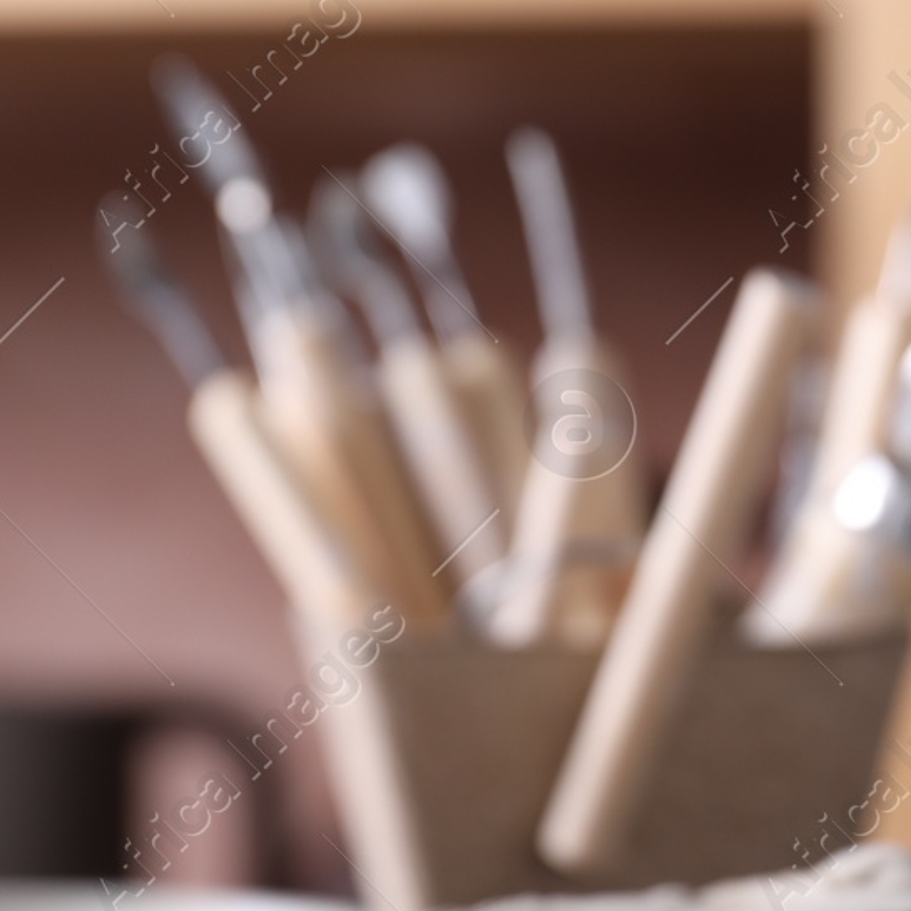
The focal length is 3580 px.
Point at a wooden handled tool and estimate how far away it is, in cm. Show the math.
Pixel: (677, 575)
Opposite edges: (570, 875), (789, 274)
Span in the image = √((789 − 570)² + (875 − 274)²) = 640 px
Physical span ≈ 12.0 cm
Depth = focal length × physical span / span in the image = 3580 × 12.0 / 640 = 67.1 cm
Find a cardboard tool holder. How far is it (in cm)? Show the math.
Pixel: (508, 743)
Opposite edges: (333, 781), (883, 737)
Span in the image = √((883 − 333)² + (781 − 737)²) = 552 px
Physical span ≈ 10.7 cm
Depth = focal length × physical span / span in the image = 3580 × 10.7 / 552 = 69.4 cm
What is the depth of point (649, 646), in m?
0.675
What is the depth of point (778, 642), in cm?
69.2
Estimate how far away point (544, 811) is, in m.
0.694
